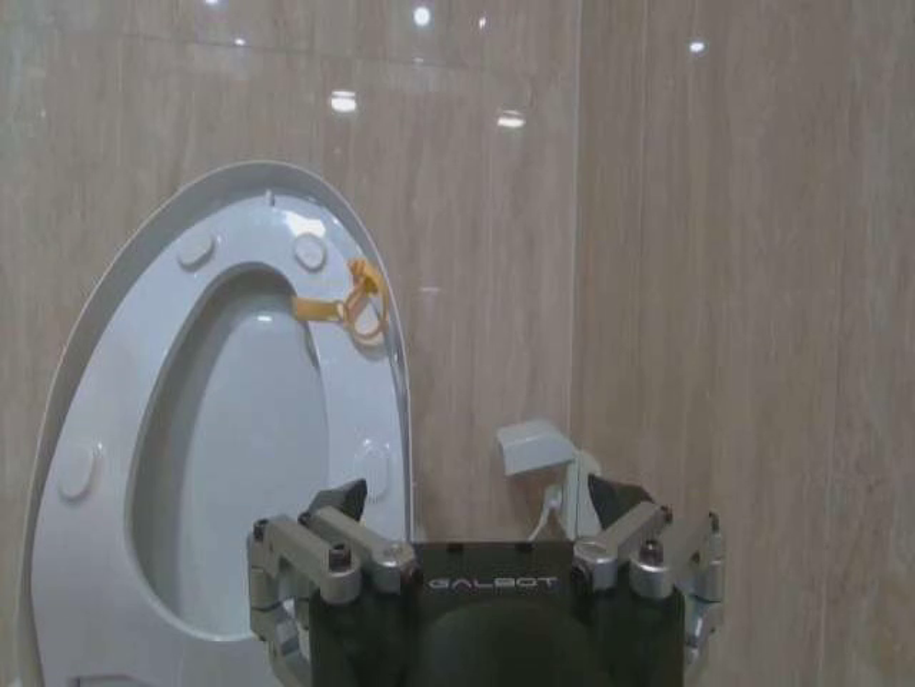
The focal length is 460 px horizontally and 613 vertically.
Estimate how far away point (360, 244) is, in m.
0.571
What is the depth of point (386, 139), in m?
0.834
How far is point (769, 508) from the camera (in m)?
0.356
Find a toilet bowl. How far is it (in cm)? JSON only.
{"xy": [205, 408], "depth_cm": 54.6}
